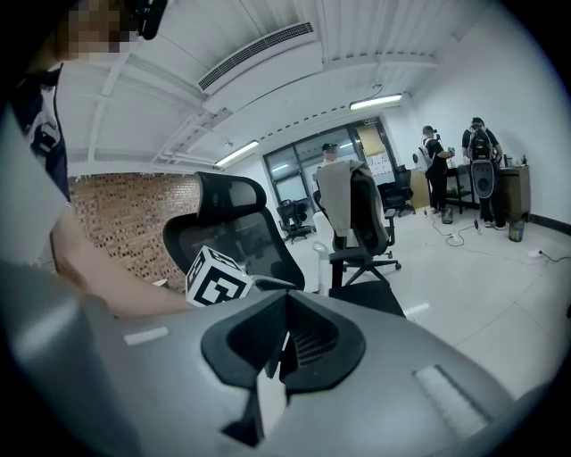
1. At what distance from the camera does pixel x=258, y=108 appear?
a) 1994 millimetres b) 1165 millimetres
a) 1994 millimetres
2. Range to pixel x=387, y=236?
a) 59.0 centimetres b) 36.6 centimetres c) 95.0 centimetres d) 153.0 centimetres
c) 95.0 centimetres
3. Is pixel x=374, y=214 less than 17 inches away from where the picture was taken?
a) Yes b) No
b) No
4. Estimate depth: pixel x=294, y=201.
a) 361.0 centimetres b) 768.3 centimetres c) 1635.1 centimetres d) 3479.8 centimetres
a) 361.0 centimetres
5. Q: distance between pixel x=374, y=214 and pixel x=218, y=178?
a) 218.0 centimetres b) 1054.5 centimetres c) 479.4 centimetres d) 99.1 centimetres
d) 99.1 centimetres
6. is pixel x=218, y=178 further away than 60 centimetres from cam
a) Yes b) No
b) No
